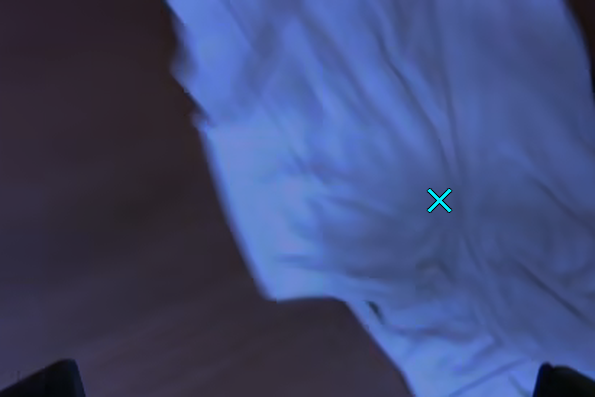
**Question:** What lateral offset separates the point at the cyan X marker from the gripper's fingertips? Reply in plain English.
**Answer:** Seen from the wrist camera, the point at the cyan X marker is offset from the fingertips by 2.2 inches right.

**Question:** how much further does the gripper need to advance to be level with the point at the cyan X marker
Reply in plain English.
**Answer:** The axial distance from the jaws to the point at the cyan X marker is 5.2 inches.

